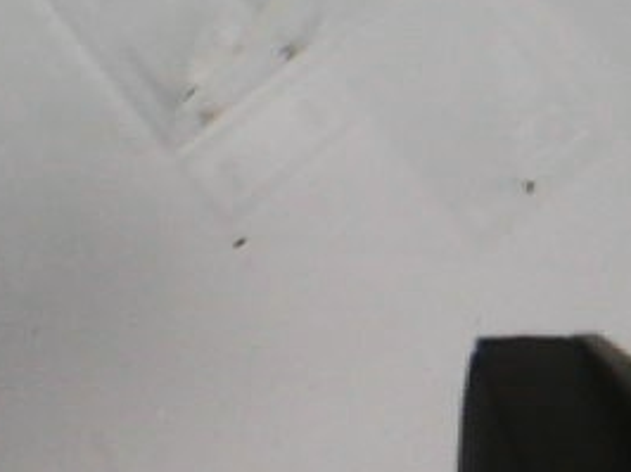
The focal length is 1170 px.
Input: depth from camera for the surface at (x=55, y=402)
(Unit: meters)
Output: 0.320 meters
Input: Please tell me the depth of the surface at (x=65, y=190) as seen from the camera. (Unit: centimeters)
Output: 33.3 centimeters
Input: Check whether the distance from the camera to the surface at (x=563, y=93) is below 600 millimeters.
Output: Yes
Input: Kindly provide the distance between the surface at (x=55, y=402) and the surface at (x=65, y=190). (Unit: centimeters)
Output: 5.9 centimeters
